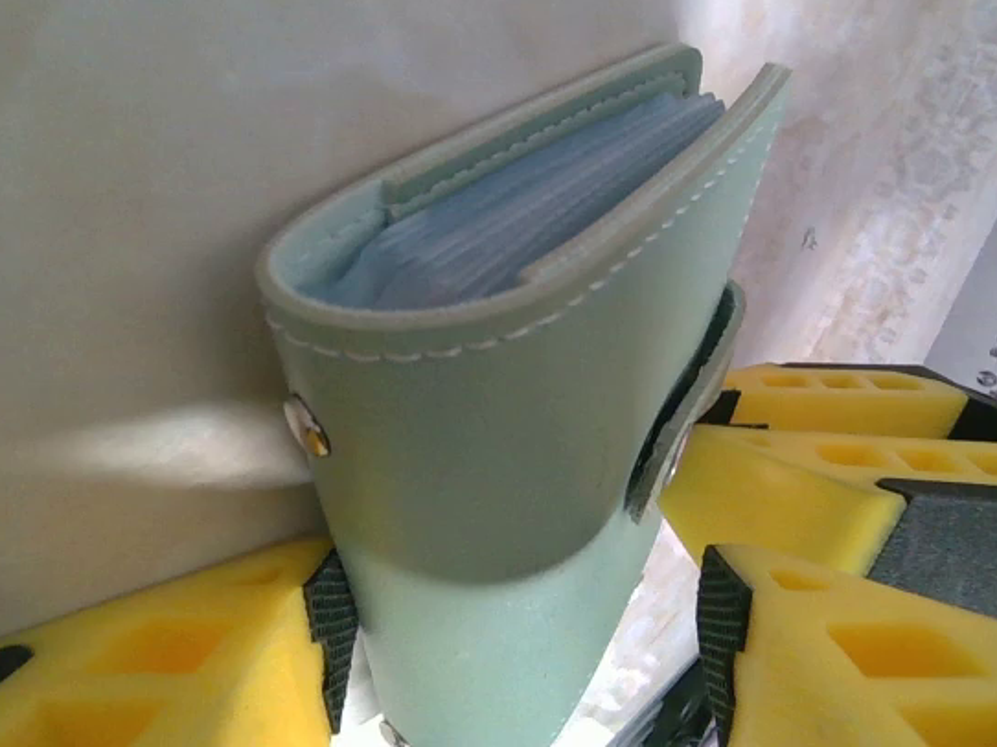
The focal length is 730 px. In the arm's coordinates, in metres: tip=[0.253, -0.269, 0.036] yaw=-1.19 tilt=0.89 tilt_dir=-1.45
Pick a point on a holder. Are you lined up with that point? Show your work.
Holder: pixel (501, 418)
Where the gripper would land if lowered straight down: (529, 575)
Gap right in the image ~ -0.006 m
Gap up in the image ~ 0.035 m
Image right, in the arm's axes = (cos(yaw), sin(yaw)) = (cos(-1.19), sin(-1.19)) = (0.372, -0.928)
Image up, in the arm's axes = (-sin(yaw), cos(yaw)) = (0.928, 0.372)
Move = gap right * image right + gap up * image up = -0.006 * (0.372, -0.928) + 0.035 * (0.928, 0.372) = (0.030, 0.019) m
Goal = tip + move = (0.253, -0.269) + (0.030, 0.019) = (0.283, -0.250) m
Length of the move = sqrt(0.030**2 + 0.019**2) = 0.036 m
Lined up (within 0.02 m)? 0.036 >= 0.02, so no
